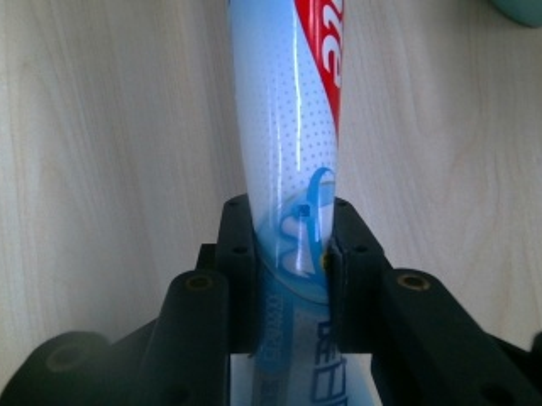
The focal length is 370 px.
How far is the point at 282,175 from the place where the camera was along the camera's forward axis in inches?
3.27

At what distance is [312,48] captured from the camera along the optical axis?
0.267ft

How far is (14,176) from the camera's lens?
0.506ft

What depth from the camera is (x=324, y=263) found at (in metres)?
0.084

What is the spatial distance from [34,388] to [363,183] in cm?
13.9

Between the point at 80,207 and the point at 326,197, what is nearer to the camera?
the point at 326,197

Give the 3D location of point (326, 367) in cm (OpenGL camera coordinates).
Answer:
(1.2, -3.7, -8.3)

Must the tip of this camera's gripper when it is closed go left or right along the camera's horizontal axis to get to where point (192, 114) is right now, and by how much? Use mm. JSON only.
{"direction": "left", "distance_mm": 38}

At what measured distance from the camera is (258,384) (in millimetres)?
84

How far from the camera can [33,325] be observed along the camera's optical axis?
0.156 metres

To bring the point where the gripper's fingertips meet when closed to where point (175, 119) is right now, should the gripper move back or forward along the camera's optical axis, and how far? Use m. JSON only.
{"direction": "forward", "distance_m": 0.045}

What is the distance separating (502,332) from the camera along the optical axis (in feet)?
0.552

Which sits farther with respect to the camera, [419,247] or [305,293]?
[419,247]

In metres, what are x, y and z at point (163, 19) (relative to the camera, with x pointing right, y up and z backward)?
(-0.047, 0.079, -0.156)

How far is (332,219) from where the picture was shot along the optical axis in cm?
8.7

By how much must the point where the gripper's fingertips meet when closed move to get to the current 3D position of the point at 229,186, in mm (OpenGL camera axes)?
(-21, 13, -47)

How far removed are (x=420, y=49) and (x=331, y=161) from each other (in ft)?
0.359

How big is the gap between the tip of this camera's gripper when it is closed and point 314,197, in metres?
0.031

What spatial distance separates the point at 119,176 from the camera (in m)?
0.156

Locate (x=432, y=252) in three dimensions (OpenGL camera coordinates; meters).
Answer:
(0.071, -0.022, -0.165)

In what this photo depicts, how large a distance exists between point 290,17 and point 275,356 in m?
0.075

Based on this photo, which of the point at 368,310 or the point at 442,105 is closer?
the point at 368,310

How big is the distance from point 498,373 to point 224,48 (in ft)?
0.488

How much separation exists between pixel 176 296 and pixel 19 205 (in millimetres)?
129

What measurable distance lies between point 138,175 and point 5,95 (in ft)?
0.221
